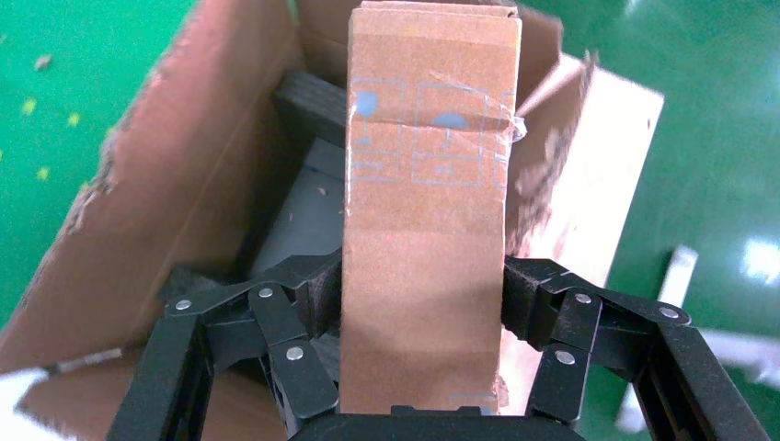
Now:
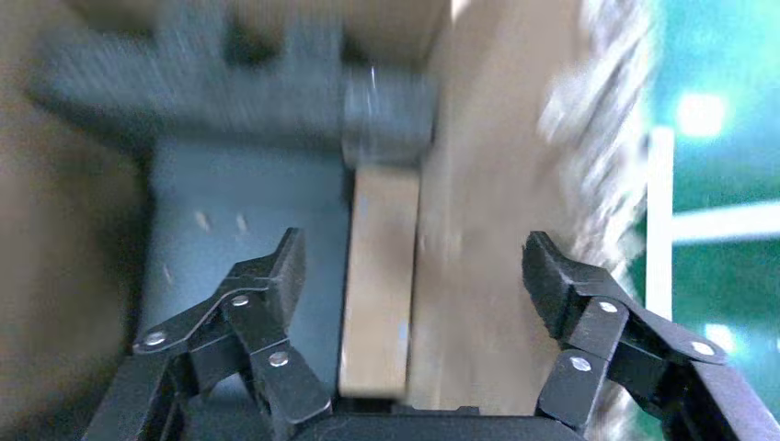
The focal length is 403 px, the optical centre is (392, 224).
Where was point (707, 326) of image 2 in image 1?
hidden
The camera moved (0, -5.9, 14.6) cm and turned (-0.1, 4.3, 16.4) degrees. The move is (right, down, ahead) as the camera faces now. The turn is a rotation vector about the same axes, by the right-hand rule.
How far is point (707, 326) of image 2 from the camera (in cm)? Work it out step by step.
In image 1: hidden, so can't triangulate
Depth by eye: about 32.6 cm
